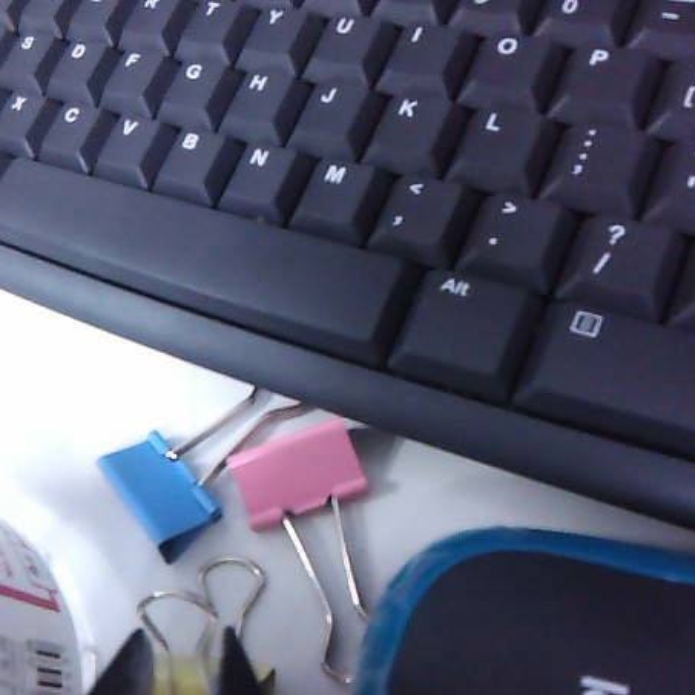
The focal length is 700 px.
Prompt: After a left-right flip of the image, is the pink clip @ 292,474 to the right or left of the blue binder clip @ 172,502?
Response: left

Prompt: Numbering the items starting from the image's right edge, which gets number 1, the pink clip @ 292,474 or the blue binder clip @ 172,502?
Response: the pink clip

